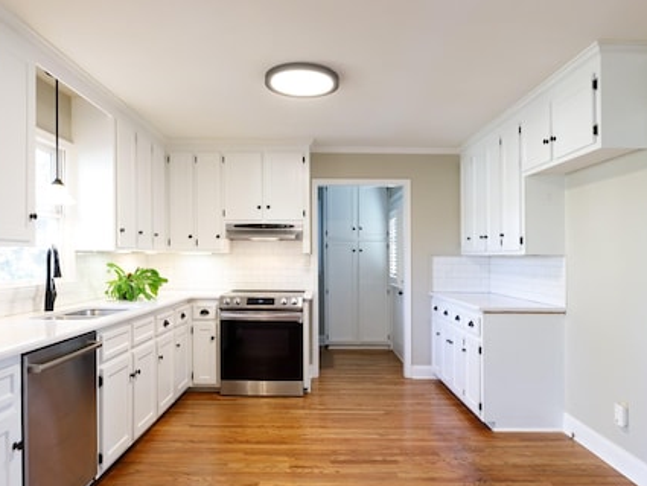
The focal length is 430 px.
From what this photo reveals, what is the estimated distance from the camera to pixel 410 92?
307cm

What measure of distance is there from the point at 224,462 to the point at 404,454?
1.16 meters

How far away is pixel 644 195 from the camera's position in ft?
7.94

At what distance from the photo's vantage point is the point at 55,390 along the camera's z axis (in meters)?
1.98

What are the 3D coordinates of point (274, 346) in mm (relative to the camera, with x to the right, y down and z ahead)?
(-452, 963, 3951)

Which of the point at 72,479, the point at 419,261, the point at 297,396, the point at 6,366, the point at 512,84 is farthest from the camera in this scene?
the point at 419,261

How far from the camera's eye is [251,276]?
15.2 feet

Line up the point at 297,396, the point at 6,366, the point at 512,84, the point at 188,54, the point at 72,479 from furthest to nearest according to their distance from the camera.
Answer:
the point at 297,396, the point at 512,84, the point at 188,54, the point at 72,479, the point at 6,366

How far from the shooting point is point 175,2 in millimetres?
1970

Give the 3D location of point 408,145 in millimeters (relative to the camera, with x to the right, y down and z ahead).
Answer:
(901, -1026, 4560)

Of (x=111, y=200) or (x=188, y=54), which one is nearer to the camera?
(x=188, y=54)

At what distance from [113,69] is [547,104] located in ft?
9.32

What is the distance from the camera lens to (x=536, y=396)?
319cm

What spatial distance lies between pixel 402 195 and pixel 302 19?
310 cm

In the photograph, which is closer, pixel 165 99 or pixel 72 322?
pixel 72 322

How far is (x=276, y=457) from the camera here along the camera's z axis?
275 centimetres

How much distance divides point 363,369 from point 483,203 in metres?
2.29

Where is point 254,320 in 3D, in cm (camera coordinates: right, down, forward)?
(-63, 72, 395)

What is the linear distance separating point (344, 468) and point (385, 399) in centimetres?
135

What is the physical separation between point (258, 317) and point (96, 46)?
2.45 metres

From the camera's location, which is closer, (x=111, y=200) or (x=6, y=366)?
(x=6, y=366)

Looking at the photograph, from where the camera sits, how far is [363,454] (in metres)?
2.80

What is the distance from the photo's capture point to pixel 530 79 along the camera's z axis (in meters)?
2.88
